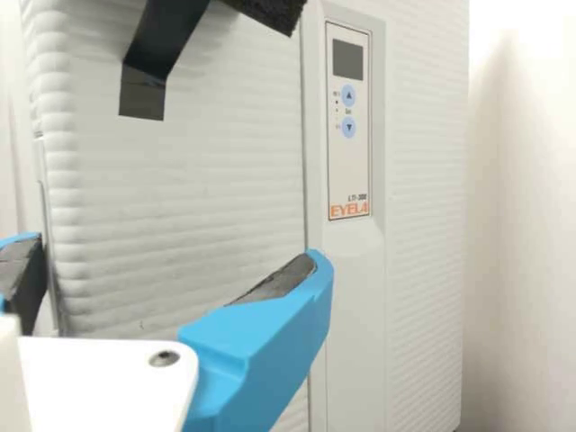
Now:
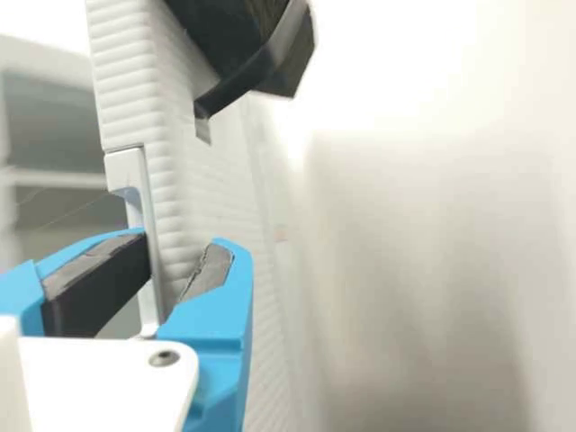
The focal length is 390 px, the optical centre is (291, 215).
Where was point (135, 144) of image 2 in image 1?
moved
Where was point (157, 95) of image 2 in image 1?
moved
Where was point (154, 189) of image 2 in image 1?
moved
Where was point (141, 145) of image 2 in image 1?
moved
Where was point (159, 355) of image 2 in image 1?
on the gripper
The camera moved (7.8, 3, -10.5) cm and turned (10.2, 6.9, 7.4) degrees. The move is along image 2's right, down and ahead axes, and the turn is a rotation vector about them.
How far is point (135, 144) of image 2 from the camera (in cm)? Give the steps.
Match in image 1: it moved, so can't triangulate
Depth ≈ 13.7 cm
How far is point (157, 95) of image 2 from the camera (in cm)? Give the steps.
Match in image 1: it moved, so can't triangulate
Depth ≈ 13.8 cm
